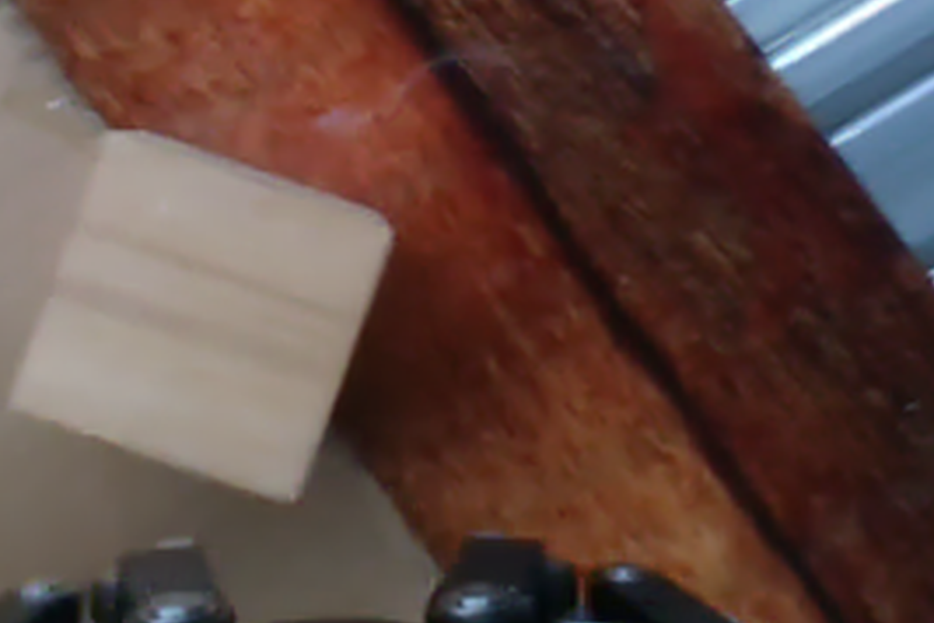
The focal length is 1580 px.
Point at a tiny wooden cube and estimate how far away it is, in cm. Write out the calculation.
Pixel: (218, 264)
Edges: (152, 458), (253, 171)
Apparent span = √((253 − 152)² + (458 − 171)²) = 304 px
Real span ≈ 6.0 cm
Distance from the camera = focal length × real span ÷ apparent span = 1580 × 6.0 ÷ 304 = 31.2 cm
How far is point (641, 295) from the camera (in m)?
0.370
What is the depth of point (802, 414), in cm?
36.9
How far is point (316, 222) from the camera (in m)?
0.314
